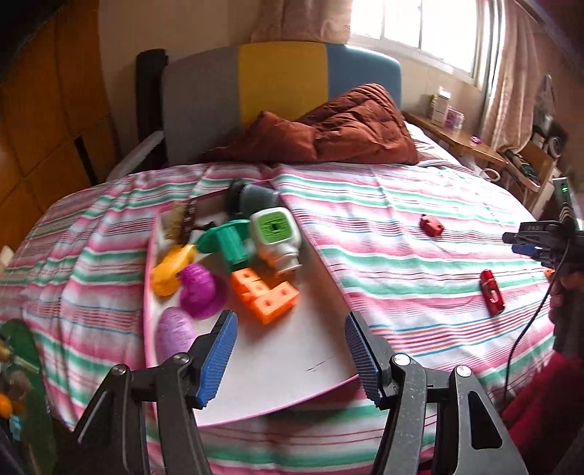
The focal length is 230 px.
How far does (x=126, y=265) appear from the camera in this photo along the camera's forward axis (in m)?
0.269

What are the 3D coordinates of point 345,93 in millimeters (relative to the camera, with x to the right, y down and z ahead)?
(191, -554, 609)

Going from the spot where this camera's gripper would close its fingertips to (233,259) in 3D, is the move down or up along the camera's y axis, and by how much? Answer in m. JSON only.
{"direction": "up", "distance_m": 0.030}

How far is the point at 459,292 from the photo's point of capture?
9.49 inches

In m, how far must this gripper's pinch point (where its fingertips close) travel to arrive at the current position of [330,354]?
0.092

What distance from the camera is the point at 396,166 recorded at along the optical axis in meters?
0.478

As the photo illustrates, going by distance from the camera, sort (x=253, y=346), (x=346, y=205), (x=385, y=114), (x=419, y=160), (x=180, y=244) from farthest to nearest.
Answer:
(x=419, y=160), (x=385, y=114), (x=346, y=205), (x=180, y=244), (x=253, y=346)

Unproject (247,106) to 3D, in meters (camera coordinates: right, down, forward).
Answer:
(-0.183, -0.634, 0.797)

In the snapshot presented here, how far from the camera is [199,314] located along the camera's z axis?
216mm

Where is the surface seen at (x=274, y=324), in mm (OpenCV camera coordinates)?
(-16, 68, 214)

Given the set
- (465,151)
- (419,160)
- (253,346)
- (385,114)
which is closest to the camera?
(253,346)

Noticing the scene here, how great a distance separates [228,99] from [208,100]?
0.289ft

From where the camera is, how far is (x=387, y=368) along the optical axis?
6.9cm

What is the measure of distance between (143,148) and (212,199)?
27.07 inches

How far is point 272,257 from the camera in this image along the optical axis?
23.6 centimetres

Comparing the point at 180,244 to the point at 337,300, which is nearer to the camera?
the point at 337,300

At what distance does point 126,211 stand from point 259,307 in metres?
0.362

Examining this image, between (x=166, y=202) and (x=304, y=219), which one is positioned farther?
(x=166, y=202)

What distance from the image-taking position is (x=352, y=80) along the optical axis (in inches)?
28.97

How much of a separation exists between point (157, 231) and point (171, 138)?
84.8 centimetres

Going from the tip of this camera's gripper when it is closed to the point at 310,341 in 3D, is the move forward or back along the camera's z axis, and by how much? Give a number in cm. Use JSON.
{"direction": "forward", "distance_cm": 7.1}

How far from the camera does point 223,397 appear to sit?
0.537 ft

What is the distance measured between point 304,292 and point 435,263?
200mm

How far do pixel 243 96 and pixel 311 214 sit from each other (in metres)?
0.793

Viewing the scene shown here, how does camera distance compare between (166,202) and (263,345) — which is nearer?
(263,345)

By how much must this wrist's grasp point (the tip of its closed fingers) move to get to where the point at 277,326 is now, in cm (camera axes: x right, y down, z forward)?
(-1.2, 3.5, 8.2)

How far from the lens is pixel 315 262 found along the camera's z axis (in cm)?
24.4
